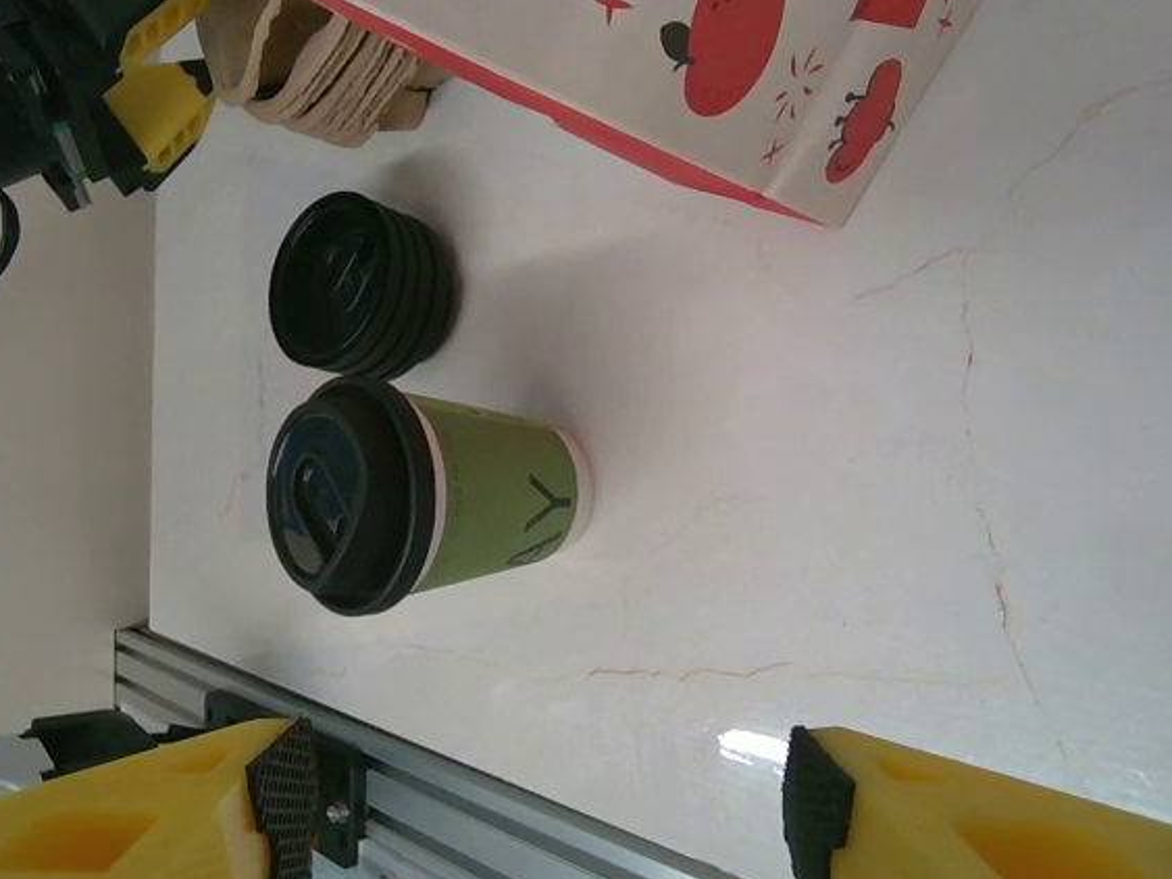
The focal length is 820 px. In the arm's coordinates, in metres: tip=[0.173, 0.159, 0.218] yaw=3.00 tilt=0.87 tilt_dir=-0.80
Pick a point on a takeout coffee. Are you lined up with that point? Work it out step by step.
Takeout coffee: pixel (429, 513)
Going straight down, the gripper lands at: (1024, 592)
Error right in the image: about -0.156 m
Error up in the image: about 0.022 m
Image right, in the arm's axes = (cos(yaw), sin(yaw)) = (cos(3.00), sin(3.00)) = (-0.990, 0.141)
Image up, in the arm's axes = (-sin(yaw), cos(yaw)) = (-0.141, -0.990)
Move = error right * image right + error up * image up = -0.156 * (-0.990, 0.141) + 0.022 * (-0.141, -0.990) = (0.151, -0.044) m
Target = tip + move = (0.173, 0.159) + (0.151, -0.044) = (0.324, 0.115) m
Distance to move = sqrt(0.151^2 + (-0.044)^2) = 0.157 m
Lined up (within 0.02 m)? 0.157 >= 0.02, so no
